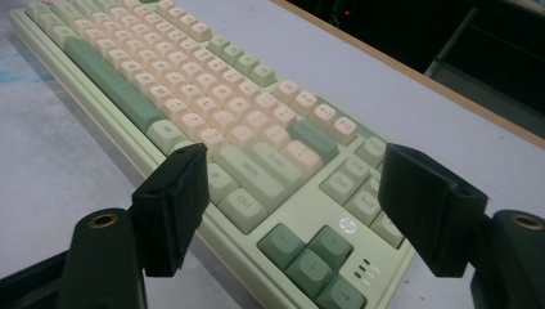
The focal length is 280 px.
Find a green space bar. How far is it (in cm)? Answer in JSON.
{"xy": [124, 94], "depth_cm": 19.1}
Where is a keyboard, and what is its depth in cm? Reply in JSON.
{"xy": [169, 85], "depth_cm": 21.1}
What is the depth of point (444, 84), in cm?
147.5
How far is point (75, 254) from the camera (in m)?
0.056
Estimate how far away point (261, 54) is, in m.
0.344
